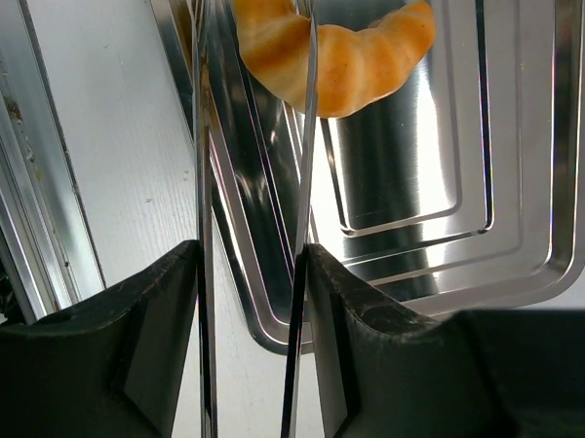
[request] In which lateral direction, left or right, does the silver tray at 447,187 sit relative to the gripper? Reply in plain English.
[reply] Looks like right.
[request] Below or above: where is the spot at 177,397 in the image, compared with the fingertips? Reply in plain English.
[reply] The spot at 177,397 appears below the fingertips in the image.
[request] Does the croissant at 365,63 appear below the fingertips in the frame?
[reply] No.
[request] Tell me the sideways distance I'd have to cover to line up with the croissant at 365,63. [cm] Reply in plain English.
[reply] For the croissant at 365,63: 5.8 centimetres to the right.
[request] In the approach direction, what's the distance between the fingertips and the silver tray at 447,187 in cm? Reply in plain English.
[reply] Close to 10.2 centimetres.
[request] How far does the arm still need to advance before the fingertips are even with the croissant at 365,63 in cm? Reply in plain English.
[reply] 11.0 centimetres from the fingertips.
